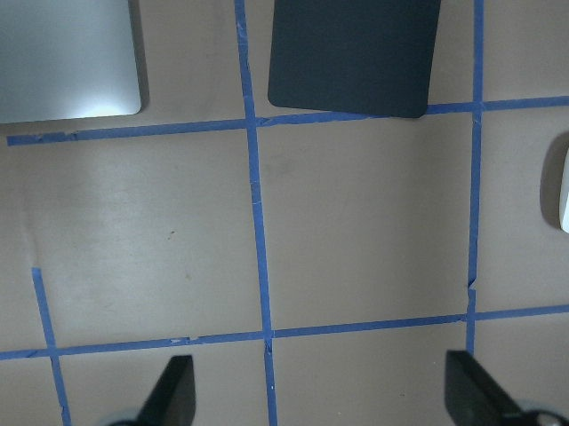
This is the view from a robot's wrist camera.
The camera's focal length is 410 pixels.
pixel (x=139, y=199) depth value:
44.2 centimetres
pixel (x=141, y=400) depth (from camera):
49.0 centimetres
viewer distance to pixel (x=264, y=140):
43.5 centimetres
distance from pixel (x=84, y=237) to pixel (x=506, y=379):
52.2 centimetres
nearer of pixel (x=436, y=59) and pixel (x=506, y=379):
pixel (x=436, y=59)
